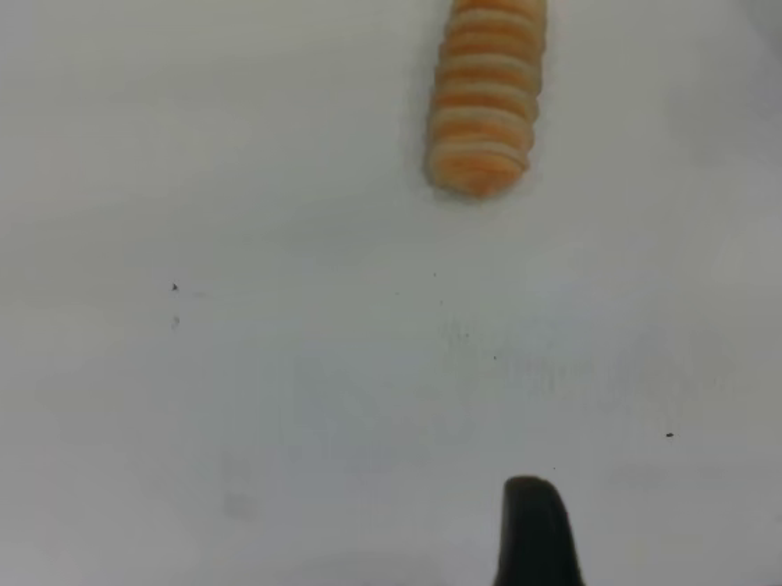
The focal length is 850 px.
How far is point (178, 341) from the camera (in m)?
0.500
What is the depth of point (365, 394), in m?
0.494
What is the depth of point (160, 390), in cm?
49.2
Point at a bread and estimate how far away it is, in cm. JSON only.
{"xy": [489, 75], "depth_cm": 50.2}
